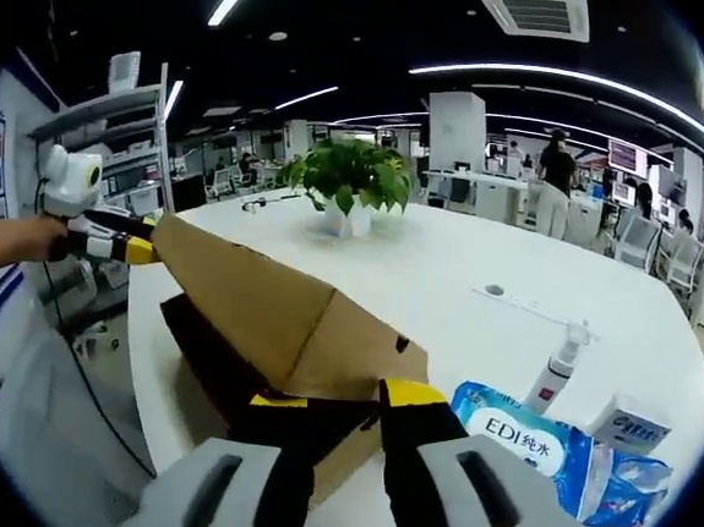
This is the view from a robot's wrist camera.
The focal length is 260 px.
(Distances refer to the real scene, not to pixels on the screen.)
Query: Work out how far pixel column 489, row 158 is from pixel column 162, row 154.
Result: 5.73 meters
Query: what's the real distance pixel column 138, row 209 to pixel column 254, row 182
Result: 4.32 meters
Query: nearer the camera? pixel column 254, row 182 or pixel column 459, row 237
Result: pixel column 459, row 237
